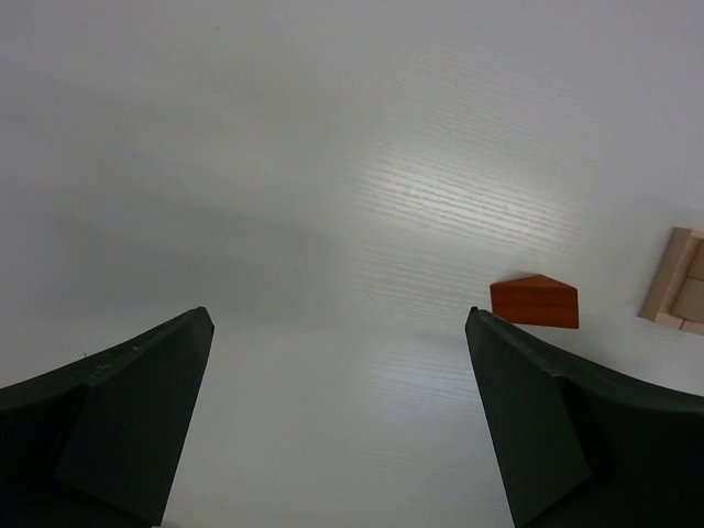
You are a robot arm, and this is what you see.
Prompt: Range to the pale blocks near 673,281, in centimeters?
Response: It's roughly 32.3 cm from the lens.

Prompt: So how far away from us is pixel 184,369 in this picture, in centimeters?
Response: Looks like 12.5 cm.

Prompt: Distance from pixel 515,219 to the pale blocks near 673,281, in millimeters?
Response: ~134 mm

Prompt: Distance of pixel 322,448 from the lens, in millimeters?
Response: About 326 mm from the camera.

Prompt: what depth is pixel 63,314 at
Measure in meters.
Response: It's roughly 0.282 m from the lens.

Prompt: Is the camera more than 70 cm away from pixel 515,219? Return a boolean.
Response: false

